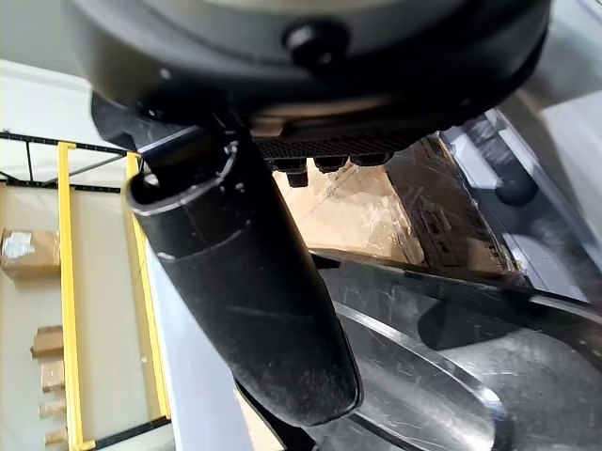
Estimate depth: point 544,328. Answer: 4 inches
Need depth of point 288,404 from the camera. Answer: 3 inches
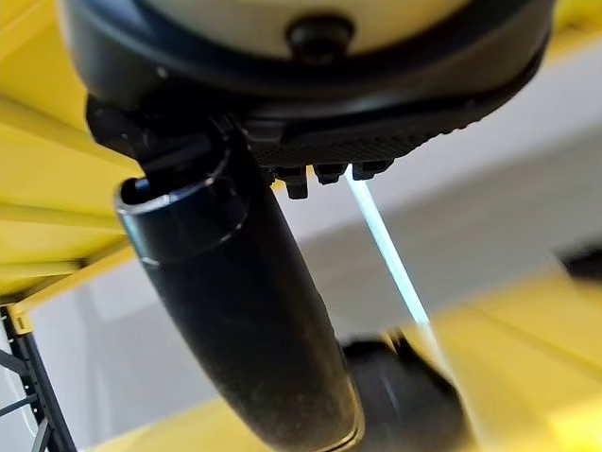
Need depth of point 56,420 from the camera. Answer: 26 inches
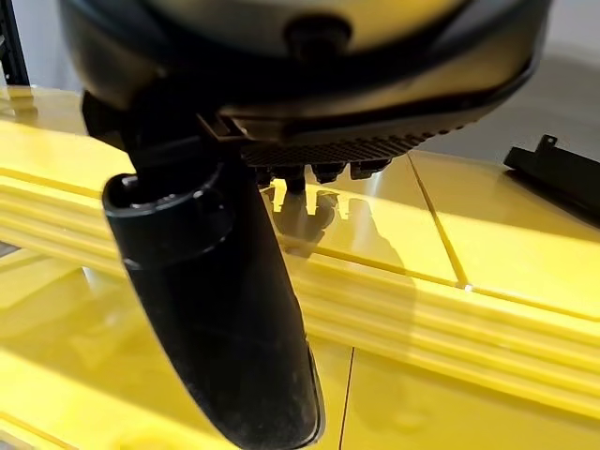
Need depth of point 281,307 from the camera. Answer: 3 inches
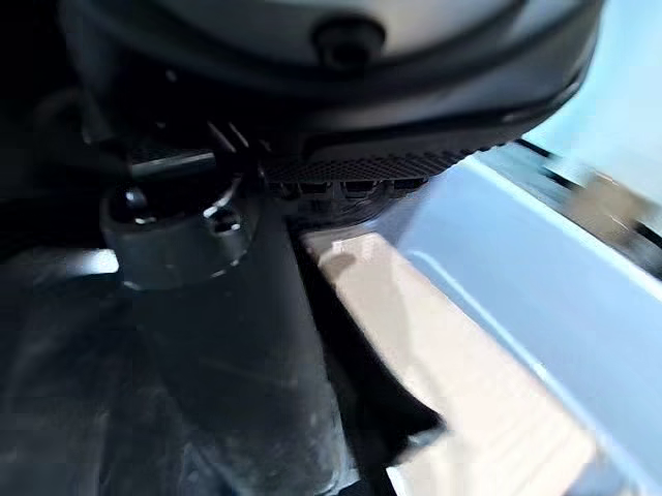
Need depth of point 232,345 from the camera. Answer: 3 inches
